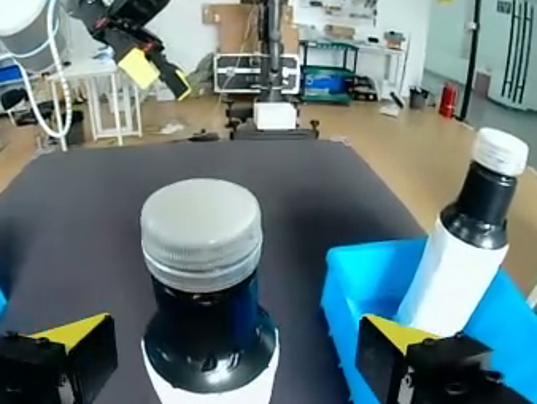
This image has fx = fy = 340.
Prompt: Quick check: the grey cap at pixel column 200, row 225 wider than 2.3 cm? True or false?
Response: true

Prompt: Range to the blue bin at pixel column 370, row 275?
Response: approx. 30.0 cm

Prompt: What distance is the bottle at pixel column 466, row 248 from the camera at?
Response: approx. 19.3 cm

